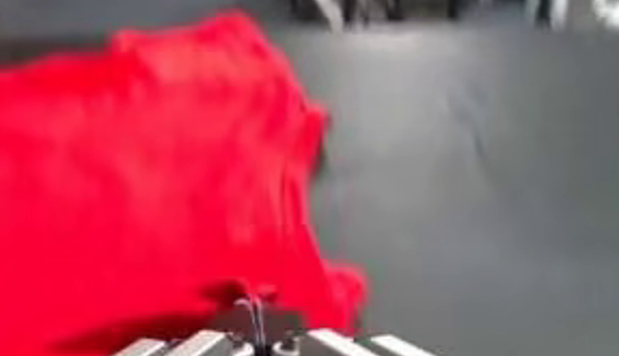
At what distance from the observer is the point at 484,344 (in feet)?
1.061

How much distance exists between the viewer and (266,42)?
0.661m

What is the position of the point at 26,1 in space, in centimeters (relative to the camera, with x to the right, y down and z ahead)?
(-163.8, -102.3, 390.5)

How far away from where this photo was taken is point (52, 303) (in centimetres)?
30.8

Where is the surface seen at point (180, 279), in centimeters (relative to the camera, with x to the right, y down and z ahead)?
(-6.1, 4.7, 32.6)

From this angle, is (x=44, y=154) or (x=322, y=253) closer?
(x=322, y=253)

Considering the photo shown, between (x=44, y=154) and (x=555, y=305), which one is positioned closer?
(x=555, y=305)

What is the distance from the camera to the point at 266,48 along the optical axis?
0.637m

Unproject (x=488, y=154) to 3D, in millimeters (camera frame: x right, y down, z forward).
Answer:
(114, -16, 481)

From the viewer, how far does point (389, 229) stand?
15.73 inches

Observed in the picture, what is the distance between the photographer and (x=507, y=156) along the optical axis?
0.478 m

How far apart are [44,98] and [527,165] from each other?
1.148 feet

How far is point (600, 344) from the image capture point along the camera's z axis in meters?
0.325

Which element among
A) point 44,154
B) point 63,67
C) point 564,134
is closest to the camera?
point 44,154

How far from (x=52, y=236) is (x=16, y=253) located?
2.1cm

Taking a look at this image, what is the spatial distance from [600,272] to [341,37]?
379 millimetres

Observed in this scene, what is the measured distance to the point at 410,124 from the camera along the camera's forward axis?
20.48 inches

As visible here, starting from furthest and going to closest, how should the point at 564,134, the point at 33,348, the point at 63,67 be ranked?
the point at 63,67, the point at 564,134, the point at 33,348

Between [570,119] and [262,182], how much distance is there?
0.245 meters

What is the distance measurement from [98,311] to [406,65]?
15.46 inches

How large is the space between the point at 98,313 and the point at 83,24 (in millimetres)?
3466

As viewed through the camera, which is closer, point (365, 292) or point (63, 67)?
point (365, 292)

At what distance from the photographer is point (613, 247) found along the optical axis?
15.32 inches
